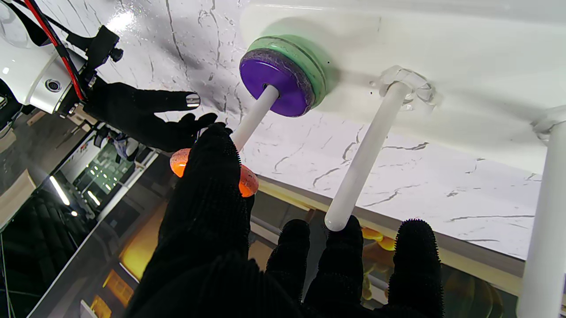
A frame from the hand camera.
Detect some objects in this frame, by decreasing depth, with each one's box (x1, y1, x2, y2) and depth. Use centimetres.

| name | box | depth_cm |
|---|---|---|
| white peg stand | [232, 85, 279, 151] | 15.7 |
| purple ring | [240, 49, 314, 117] | 14.7 |
| green ring | [248, 34, 327, 109] | 13.7 |
| white peg stand | [325, 82, 411, 231] | 10.6 |

